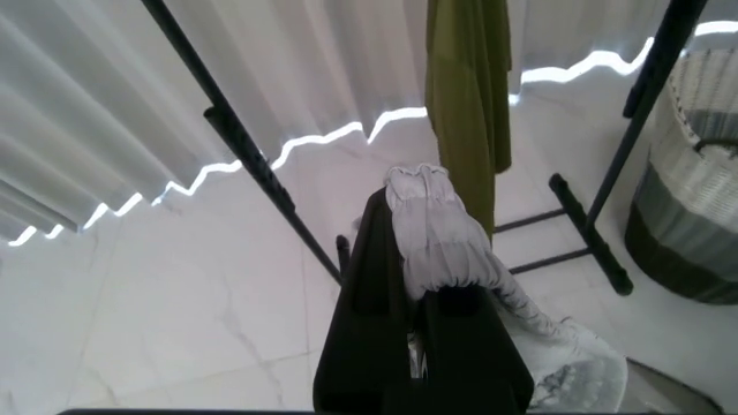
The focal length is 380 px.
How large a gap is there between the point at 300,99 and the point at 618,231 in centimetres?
111.7

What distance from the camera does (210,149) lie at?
4.973ft

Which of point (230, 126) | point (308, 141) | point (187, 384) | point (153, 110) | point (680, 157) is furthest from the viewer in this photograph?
point (308, 141)

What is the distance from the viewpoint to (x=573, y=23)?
1296 mm

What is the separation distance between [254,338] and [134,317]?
18.79 inches

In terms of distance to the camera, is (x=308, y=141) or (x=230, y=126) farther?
(x=308, y=141)

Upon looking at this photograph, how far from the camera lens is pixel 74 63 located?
111.2 centimetres

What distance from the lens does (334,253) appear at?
1.234 m

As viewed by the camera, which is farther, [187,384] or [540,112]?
[540,112]

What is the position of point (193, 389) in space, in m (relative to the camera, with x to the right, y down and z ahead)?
(-0.503, 0.524, 1.080)

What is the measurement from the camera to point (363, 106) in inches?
56.29

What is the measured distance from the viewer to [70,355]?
1245 millimetres

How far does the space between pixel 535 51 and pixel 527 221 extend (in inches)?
26.63

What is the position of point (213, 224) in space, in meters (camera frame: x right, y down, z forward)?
(-0.582, 0.061, 1.429)

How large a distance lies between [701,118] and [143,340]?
1.675m

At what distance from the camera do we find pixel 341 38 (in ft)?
3.991

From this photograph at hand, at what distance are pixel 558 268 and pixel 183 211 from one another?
4.454 feet

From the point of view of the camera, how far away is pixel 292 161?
152.5 centimetres

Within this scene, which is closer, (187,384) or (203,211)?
(187,384)

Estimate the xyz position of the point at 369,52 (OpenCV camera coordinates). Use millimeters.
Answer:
(8, -537, 1297)

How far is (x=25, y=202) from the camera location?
1439 millimetres

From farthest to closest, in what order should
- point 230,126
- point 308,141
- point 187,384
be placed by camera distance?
point 308,141
point 187,384
point 230,126

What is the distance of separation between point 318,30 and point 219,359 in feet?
3.454
